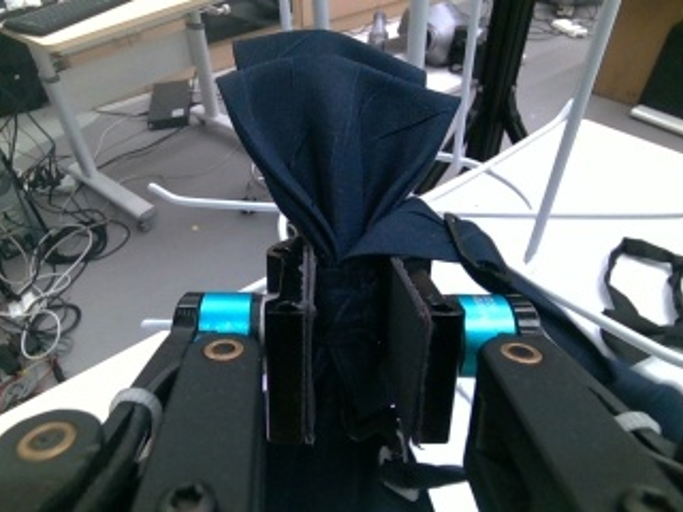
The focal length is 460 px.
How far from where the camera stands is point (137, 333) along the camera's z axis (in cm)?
123.1

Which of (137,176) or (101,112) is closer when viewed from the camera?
(137,176)

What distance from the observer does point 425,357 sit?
80 mm

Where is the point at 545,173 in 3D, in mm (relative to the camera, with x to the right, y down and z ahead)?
(242, -98, 575)

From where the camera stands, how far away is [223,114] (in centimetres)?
203.6

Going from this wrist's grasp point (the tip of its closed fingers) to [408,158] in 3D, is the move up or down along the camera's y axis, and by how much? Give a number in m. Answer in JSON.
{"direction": "up", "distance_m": 0.029}

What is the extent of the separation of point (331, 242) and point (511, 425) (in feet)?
0.15

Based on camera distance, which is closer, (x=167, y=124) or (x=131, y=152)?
(x=131, y=152)

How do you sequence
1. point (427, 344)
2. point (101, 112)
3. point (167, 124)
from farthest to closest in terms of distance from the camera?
point (101, 112), point (167, 124), point (427, 344)

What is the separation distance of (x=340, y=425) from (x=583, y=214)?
0.49m

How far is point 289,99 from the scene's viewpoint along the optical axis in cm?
9.6

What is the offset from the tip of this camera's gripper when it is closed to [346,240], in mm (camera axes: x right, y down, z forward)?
(1, -11, -19)

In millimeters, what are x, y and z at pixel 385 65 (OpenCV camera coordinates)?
(10, -46, 113)

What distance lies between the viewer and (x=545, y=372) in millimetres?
69

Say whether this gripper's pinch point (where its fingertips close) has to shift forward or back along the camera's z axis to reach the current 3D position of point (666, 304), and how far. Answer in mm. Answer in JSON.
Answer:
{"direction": "forward", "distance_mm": 307}

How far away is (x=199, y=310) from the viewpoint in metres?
0.09

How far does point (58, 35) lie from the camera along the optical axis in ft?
3.48

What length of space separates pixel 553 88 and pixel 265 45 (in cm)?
247.7

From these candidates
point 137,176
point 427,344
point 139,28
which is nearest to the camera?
point 427,344

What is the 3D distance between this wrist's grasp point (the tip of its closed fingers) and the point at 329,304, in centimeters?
1.7

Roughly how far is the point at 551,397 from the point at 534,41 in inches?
122.18

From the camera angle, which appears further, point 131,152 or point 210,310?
point 131,152

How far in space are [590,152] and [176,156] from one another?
1668 millimetres

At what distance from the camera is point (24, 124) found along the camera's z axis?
2.17 m

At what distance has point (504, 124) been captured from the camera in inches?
57.47

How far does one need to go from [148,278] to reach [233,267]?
0.27 meters

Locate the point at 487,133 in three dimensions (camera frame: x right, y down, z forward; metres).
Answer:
(0.441, -0.374, 1.451)
